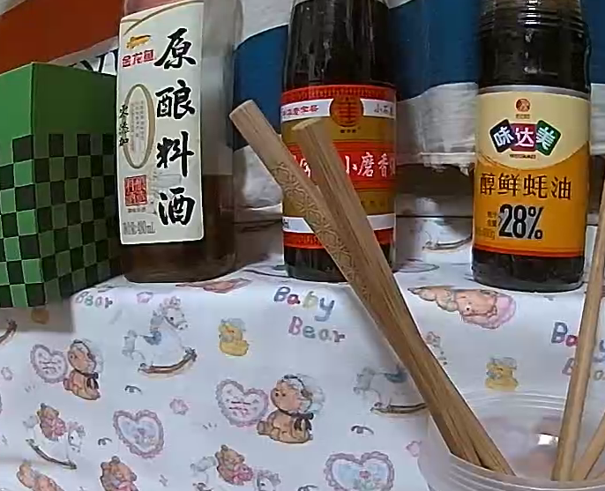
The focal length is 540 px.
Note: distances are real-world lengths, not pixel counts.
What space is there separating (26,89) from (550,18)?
10.47 inches

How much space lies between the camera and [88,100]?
0.305m

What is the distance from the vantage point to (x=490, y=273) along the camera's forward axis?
0.839 feet

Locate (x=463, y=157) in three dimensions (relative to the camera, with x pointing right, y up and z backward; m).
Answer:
(0.086, 0.050, -0.287)

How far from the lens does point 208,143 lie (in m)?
0.304

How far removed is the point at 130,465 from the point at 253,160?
0.646 feet

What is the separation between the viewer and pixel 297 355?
261 millimetres

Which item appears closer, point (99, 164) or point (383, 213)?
point (383, 213)

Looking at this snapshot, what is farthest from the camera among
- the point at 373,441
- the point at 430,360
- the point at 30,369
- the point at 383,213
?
the point at 30,369

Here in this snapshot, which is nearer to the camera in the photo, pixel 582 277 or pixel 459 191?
pixel 582 277

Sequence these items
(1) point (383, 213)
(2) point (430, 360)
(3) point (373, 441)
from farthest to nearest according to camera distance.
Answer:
(1) point (383, 213) → (3) point (373, 441) → (2) point (430, 360)

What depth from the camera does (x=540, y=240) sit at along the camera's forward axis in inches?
9.35

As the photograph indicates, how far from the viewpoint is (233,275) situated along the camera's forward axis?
31.3cm

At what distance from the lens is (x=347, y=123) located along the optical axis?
0.270 m

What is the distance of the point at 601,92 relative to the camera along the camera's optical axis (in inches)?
10.95

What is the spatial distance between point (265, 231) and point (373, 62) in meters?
0.129

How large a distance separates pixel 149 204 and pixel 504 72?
20.2 centimetres

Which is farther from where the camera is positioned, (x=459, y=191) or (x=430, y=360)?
(x=459, y=191)

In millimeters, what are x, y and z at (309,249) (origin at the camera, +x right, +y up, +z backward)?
(3, -2, -284)

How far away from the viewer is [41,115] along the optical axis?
0.875 feet

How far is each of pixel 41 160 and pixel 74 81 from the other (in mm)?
54

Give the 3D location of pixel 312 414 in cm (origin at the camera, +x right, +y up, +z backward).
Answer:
(0.4, -8.5, -26.4)

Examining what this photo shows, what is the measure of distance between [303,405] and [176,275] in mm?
107
